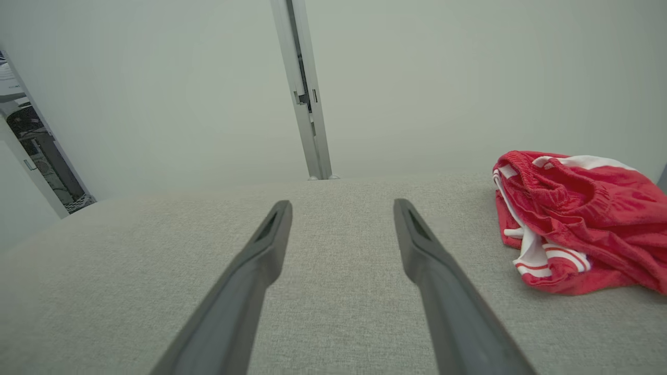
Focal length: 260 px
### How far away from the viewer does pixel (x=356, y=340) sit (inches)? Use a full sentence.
In camera coordinates, pixel (x=356, y=340) has a depth of 8 inches.

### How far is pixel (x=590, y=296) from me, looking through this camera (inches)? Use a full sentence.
The distance between the lens and pixel (x=590, y=296) is 8 inches.

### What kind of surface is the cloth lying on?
A plain, greyish, textured flat surface

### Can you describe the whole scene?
A crumpled red and white piece of clothing lies on the right side of a plain grey surface. Two grey gripper fingers reach in from the bottom, and pale panels with a narrow gap between them stand behind.

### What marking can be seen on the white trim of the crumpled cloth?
The white trim has red stripes running along it.

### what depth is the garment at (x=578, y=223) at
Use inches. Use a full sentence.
The distance between the camera and the garment at (x=578, y=223) comes out to 8 inches.

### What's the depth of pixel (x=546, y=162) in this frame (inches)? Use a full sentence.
From the viewpoint of this photo, pixel (x=546, y=162) is 11 inches away.

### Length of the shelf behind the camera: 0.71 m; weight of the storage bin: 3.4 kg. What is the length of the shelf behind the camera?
0.71 m

